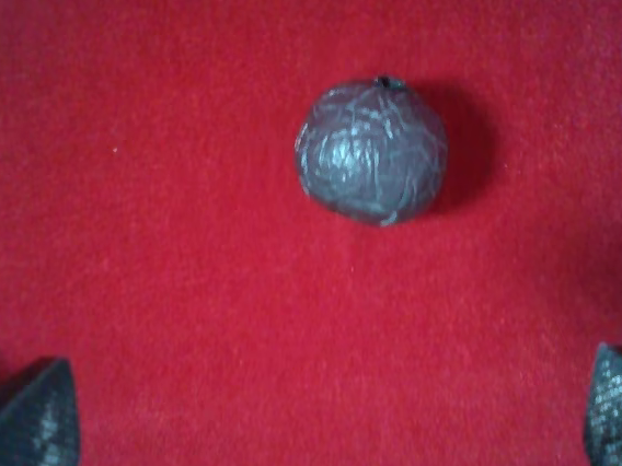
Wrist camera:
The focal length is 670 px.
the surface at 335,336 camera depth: 31.3 cm
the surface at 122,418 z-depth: 33.6 cm
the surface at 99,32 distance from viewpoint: 29.9 cm
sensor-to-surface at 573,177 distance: 28.6 cm
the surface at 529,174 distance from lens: 28.8 cm
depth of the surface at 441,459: 31.8 cm
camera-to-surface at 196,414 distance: 33.0 cm
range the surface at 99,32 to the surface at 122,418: 18.6 cm
